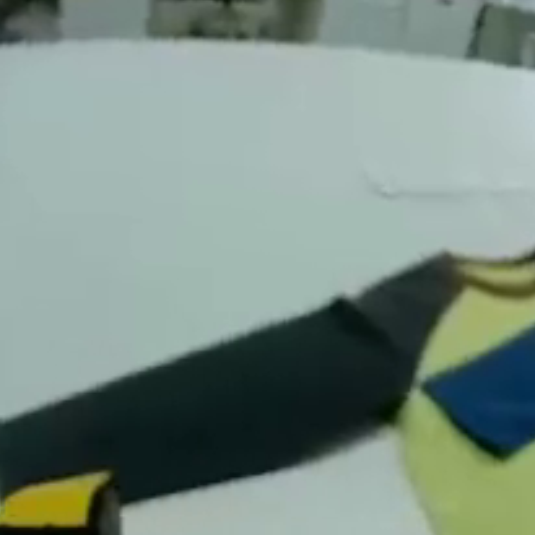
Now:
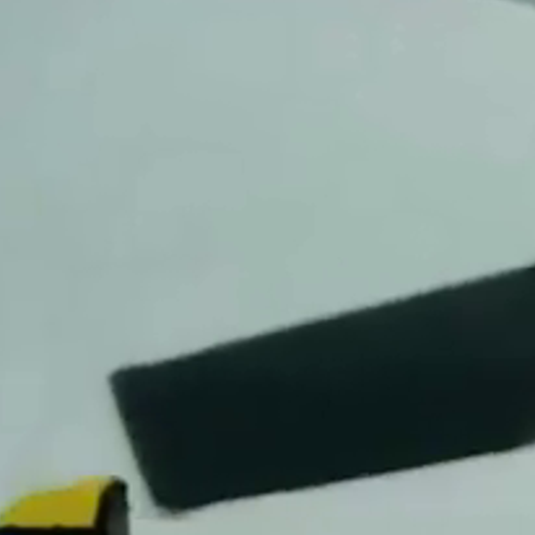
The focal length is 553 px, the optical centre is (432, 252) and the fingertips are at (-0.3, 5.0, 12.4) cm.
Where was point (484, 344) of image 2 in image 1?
[270, 382]
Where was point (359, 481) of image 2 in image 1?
[165, 501]
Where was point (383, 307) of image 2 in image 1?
[187, 357]
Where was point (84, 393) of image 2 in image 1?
out of view
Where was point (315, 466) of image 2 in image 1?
[134, 493]
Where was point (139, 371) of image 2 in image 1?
[0, 426]
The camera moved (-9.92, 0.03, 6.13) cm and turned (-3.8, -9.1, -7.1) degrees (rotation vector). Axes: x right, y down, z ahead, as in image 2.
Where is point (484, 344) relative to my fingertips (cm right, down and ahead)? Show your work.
Same point in image 1: (270, 382)
Lens distortion: too large to triangulate
Estimated depth ≈ 34.6 cm
Right of the camera = (x - centre x) * depth / focal length = (484 - 432) * 34.6 / 553 = 3.3 cm
Down from the camera = (y - centre y) * depth / focal length = (344 - 252) * 34.6 / 553 = 5.8 cm
From the fingertips = (right, down, depth) - fingertips = (3.3, 5.8, 34.6) - (-0.3, 5.0, 12.4) = (3.6, 0.8, 22.2) cm
Between the fingers? no
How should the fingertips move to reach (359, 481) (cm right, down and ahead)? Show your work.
Same point in image 1: (165, 501)
Lens distortion: too large to triangulate
Estimated depth ≈ 25.9 cm
Right of the camera ≈ -3.7 cm
Down from the camera ≈ 11.5 cm
From the fingertips = (right, down, depth) - fingertips = (-3.7, 11.5, 25.9) - (-0.3, 5.0, 12.4) = (-3.4, 6.5, 13.5) cm
Between the fingers? no
